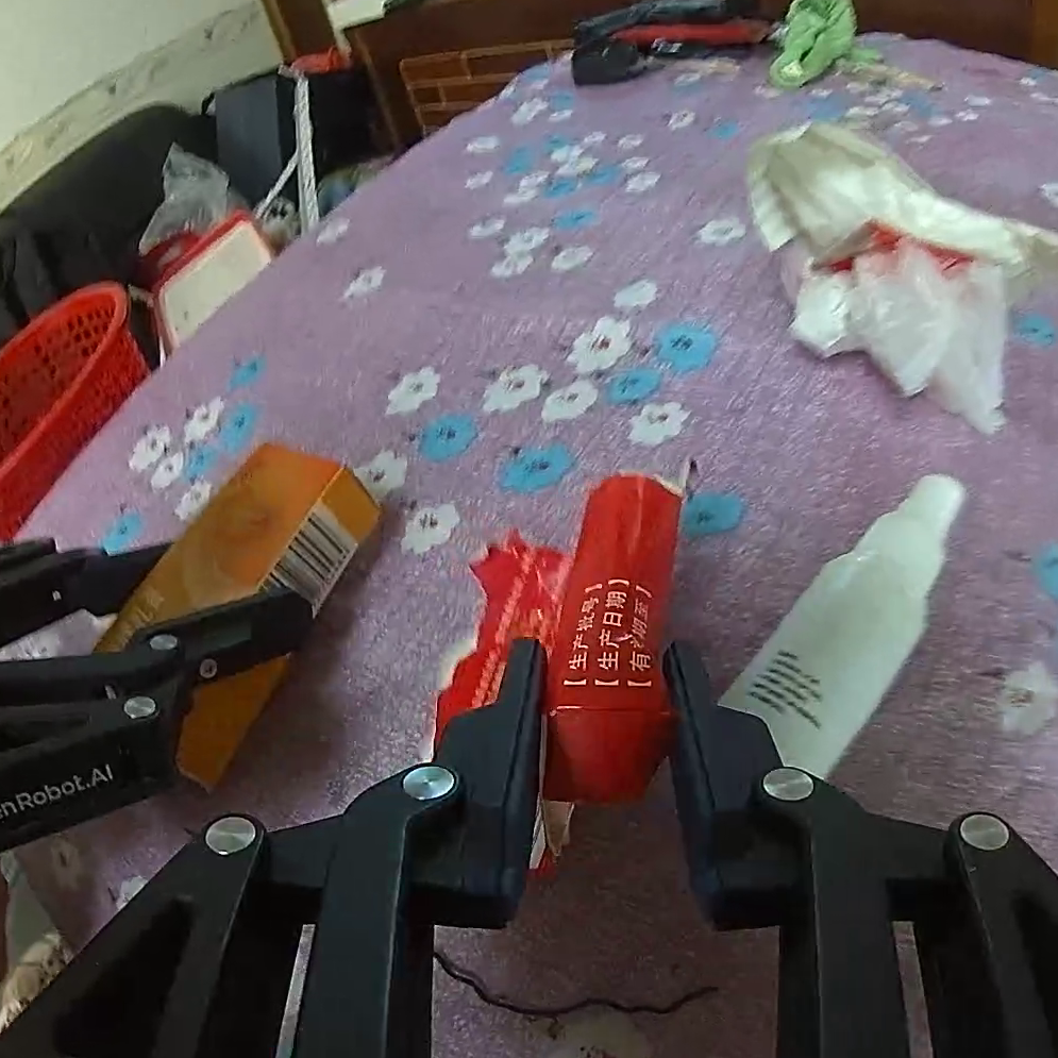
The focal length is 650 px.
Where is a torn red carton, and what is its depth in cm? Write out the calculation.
Pixel: (620, 585)
Opposite edges: (552, 635), (663, 643)
Apparent span = sqrt((663 - 552)**2 + (643 - 635)**2) = 111 px
Real span ~ 1.9 cm
Depth = focal length * real span / apparent span = 650 * 1.9 / 111 = 11.1 cm
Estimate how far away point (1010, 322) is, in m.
0.224
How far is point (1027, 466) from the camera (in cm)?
17.7
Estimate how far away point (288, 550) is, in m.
0.167
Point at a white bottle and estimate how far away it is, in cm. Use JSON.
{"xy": [854, 606], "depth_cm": 13.5}
